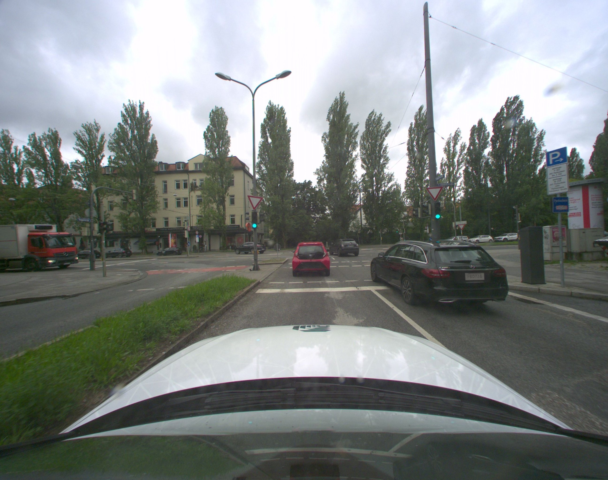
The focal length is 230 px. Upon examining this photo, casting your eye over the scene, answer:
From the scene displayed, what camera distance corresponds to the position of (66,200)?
40885 millimetres

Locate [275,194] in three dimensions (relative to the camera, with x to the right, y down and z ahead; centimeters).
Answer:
(-607, -817, 4267)

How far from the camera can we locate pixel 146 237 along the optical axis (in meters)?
51.3

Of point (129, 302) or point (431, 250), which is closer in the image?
point (431, 250)

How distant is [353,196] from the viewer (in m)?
42.0

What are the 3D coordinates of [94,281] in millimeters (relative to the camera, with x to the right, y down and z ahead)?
(-9816, 1938, 10453)

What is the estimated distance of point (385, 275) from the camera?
6.65 metres

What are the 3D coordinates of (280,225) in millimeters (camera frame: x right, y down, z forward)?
(-5904, -2837, 49037)

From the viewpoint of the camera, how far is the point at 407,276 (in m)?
5.46

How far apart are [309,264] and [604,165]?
65.9ft

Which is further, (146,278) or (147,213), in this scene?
(147,213)

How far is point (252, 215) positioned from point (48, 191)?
40645 mm

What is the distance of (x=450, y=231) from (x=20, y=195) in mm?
86905

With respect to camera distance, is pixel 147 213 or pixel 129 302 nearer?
pixel 129 302

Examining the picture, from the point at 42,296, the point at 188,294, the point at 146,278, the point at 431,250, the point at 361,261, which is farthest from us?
the point at 361,261

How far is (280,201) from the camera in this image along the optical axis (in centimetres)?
4086

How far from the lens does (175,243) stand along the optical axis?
1783 inches

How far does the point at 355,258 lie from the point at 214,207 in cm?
4221

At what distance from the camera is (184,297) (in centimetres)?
484

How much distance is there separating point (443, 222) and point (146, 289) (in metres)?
57.2

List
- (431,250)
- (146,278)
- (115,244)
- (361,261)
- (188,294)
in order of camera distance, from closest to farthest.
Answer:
(431,250)
(188,294)
(146,278)
(361,261)
(115,244)

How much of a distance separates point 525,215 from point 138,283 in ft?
220

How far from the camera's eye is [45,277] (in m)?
12.3
